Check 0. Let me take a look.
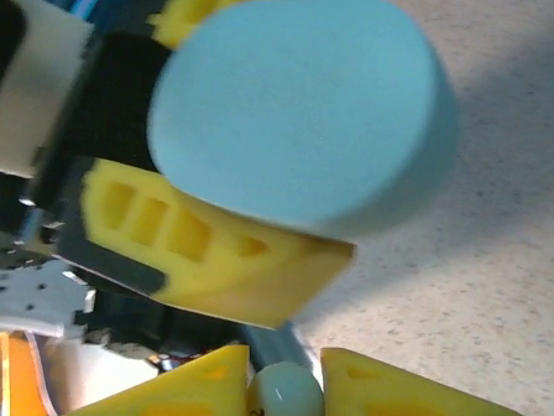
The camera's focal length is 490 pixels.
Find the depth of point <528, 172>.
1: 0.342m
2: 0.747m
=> 1
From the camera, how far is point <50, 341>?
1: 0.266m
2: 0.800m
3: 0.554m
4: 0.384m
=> 2
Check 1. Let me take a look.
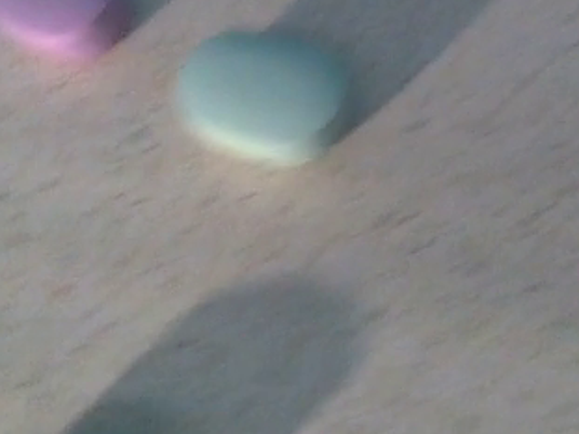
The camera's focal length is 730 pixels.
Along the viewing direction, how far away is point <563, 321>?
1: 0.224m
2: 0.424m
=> 1
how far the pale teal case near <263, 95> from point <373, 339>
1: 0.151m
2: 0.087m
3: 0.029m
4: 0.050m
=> 2
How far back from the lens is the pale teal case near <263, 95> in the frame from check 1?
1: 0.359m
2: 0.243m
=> 2
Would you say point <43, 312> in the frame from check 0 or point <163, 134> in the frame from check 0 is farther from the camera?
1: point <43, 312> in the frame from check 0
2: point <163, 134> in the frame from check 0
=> 1
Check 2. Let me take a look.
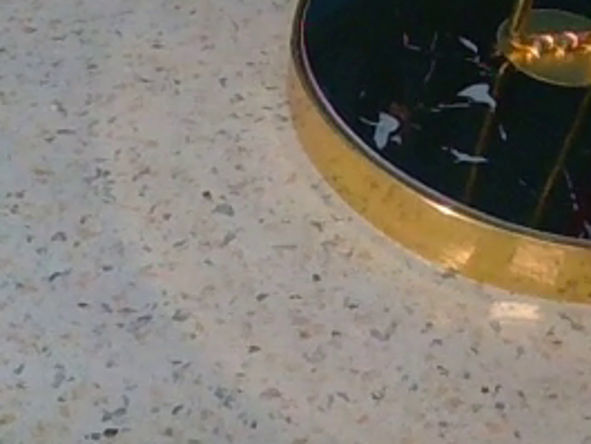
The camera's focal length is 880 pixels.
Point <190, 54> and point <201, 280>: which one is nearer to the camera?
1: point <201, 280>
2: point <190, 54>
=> 1
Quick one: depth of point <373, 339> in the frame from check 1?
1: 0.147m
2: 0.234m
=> 2
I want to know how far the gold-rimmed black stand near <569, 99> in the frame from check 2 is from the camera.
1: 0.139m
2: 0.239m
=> 2
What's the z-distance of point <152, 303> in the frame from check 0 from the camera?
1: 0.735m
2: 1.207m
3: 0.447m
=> 3
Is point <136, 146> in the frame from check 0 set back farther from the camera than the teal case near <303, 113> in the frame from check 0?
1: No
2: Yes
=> 2
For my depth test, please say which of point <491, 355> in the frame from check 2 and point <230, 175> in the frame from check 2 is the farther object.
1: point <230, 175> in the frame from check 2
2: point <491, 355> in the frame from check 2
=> 1
